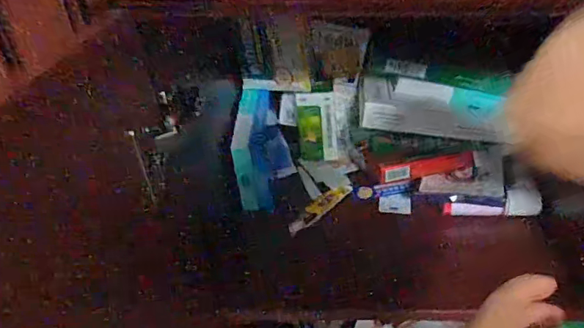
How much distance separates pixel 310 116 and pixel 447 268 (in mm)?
265

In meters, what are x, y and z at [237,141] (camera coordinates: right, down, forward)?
(-0.066, -0.027, 0.609)

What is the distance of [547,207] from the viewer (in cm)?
56.9

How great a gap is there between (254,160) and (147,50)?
212 mm

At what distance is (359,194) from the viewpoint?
0.640 metres

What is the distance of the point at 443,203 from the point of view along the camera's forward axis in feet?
1.964

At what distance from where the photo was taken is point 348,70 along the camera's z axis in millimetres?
650

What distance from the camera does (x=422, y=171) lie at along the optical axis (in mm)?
608

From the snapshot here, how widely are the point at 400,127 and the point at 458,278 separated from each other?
0.204 metres

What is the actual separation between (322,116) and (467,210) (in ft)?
0.747

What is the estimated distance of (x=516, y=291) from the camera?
255mm

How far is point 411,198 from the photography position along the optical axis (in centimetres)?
61.8

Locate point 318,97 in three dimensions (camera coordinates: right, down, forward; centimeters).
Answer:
(3.6, -8.9, 65.3)

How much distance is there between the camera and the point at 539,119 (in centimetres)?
22.0

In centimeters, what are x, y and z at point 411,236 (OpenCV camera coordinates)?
(15.4, 9.4, 62.2)

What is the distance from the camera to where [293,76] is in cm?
63.9

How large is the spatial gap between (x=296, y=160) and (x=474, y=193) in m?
0.247
